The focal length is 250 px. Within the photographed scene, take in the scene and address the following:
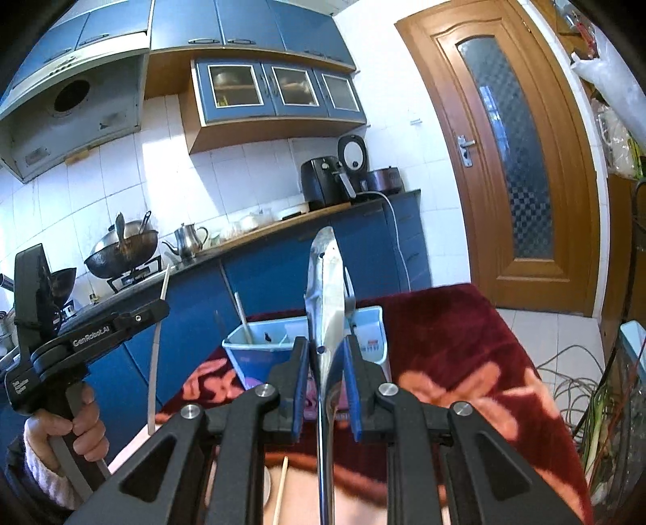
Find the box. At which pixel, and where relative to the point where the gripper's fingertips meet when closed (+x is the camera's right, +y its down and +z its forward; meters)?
[259, 355], offset (-0.070, 0.044, 0.119)

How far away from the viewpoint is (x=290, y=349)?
0.228m

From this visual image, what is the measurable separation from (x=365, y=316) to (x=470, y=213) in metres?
1.279

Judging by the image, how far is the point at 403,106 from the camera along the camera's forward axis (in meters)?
1.193

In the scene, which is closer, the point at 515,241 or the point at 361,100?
the point at 515,241

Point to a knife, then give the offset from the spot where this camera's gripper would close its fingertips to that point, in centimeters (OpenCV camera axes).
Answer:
(325, 291), offset (0.0, -3.1, -0.2)

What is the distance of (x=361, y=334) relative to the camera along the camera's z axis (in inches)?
11.26

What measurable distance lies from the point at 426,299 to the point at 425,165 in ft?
3.849

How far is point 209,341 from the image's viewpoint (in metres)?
0.688

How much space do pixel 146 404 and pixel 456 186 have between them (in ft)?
5.699

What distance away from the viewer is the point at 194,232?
3.303 ft

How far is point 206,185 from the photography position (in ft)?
3.622

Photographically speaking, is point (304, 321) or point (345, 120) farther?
point (345, 120)

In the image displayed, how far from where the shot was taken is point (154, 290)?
0.573 metres

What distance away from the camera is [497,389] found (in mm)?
225

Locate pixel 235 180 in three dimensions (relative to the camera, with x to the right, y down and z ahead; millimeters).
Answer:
(-476, -537, 1200)

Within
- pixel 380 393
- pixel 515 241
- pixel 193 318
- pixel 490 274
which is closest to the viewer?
pixel 380 393

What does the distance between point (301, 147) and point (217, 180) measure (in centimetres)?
61.8

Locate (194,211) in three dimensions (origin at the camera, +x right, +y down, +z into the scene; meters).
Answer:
(-0.644, -0.344, 1.074)
